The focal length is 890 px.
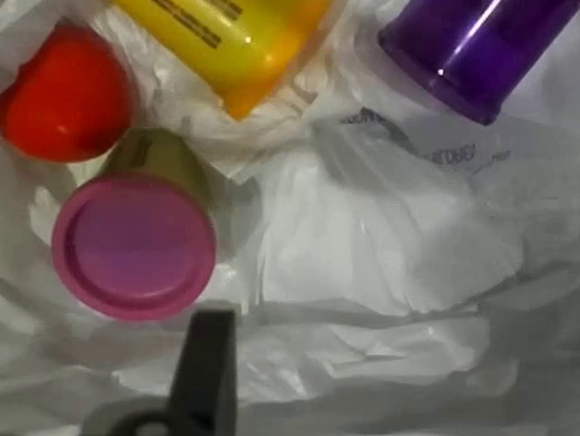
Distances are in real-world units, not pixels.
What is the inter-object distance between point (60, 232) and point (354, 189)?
0.345 ft

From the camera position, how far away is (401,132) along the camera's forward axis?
30.3cm

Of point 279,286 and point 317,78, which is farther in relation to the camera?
point 279,286

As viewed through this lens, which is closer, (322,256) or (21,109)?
(21,109)

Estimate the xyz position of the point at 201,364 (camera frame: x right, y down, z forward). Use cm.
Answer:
(-1.3, 2.2, 13.4)

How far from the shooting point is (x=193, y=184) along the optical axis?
0.284 metres

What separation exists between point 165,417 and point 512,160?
0.736 feet

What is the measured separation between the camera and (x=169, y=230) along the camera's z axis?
278 mm

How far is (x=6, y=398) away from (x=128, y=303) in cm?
4.7

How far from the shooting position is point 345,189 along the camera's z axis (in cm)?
32.1

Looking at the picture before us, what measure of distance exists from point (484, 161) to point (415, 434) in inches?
3.80

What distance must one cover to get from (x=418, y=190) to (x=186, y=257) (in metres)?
0.091

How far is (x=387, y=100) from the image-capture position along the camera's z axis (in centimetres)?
29.4

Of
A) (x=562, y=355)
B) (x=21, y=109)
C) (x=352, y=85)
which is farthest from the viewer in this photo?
(x=562, y=355)

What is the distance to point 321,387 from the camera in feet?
1.025

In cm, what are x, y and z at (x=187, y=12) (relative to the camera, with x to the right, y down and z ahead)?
(-2.9, -5.9, 25.6)

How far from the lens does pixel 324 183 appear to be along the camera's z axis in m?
0.320

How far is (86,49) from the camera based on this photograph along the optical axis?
0.274m

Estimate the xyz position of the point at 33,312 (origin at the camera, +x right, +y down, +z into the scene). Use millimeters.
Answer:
(-85, 31, 297)

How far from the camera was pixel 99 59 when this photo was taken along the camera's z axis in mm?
275

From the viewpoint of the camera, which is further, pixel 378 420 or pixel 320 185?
pixel 320 185

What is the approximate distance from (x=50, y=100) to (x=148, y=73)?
4.1 centimetres

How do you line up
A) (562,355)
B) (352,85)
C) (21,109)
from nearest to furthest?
(21,109), (352,85), (562,355)
